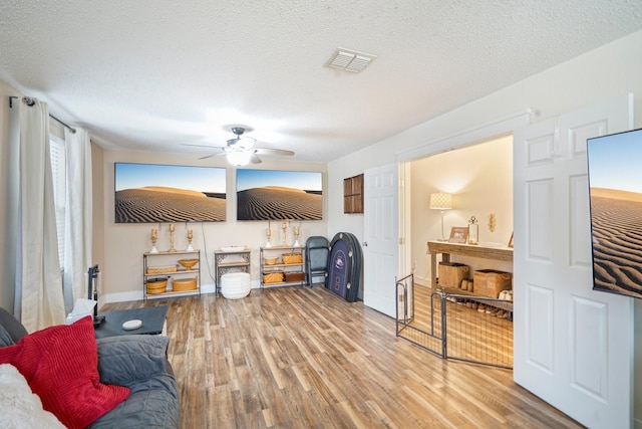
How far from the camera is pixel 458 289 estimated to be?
15.4 ft

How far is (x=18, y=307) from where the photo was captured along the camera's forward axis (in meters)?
2.35

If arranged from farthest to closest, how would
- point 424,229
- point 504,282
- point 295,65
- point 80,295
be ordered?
point 424,229, point 504,282, point 80,295, point 295,65

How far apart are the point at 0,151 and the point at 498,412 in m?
4.18

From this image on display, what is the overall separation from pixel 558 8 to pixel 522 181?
1.21 meters

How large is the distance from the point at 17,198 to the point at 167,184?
2693 mm

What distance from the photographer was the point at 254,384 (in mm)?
2463

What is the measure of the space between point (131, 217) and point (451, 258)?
18.1 ft

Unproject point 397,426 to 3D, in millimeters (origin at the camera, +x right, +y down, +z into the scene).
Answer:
(509, 1404, 1962)

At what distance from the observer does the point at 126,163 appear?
4895 mm

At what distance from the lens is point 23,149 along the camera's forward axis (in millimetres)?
2383

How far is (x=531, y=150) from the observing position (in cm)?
229

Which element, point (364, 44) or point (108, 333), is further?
point (108, 333)

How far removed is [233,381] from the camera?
252 centimetres

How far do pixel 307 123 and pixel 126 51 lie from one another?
190 cm

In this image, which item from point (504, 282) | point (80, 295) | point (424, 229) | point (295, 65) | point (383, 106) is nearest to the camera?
point (295, 65)

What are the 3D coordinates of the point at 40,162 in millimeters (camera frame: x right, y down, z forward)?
(-2368, -441, 2498)

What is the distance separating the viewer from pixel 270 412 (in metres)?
2.12

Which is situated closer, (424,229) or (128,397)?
(128,397)

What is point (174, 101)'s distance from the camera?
110 inches

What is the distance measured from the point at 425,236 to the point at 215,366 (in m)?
4.44

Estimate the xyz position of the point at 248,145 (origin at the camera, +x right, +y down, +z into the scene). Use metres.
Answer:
(-0.89, -0.85, 3.62)

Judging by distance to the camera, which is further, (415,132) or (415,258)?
(415,258)
